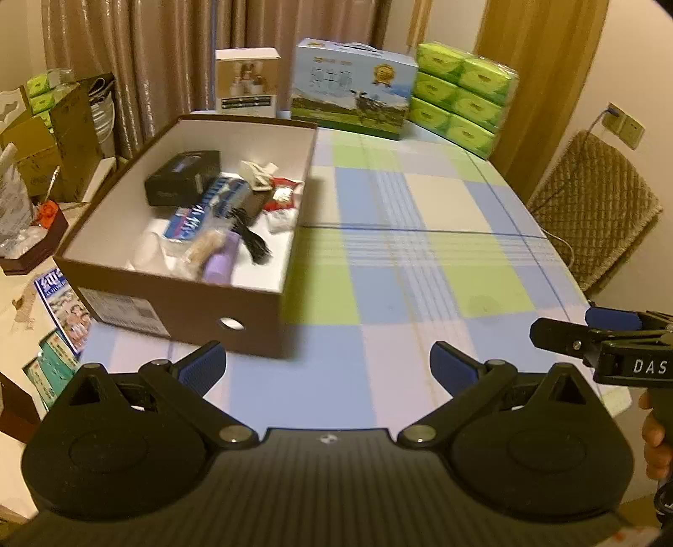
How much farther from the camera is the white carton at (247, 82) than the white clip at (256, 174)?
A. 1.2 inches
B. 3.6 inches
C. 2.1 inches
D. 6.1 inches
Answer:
B
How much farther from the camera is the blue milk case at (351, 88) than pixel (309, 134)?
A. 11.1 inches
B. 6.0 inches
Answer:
B
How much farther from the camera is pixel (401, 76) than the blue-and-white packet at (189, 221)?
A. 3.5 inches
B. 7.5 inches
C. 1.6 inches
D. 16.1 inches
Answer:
B
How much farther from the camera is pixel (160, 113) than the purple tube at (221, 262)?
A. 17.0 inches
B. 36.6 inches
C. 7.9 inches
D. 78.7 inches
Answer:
B
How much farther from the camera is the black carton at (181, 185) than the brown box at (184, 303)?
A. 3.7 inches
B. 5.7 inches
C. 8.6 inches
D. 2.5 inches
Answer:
B
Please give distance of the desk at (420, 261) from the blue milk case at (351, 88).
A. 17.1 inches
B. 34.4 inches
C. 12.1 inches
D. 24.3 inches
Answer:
A
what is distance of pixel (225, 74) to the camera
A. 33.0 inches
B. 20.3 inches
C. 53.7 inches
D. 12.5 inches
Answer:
B
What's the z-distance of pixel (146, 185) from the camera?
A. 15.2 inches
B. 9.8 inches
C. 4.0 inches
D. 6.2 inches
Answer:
A
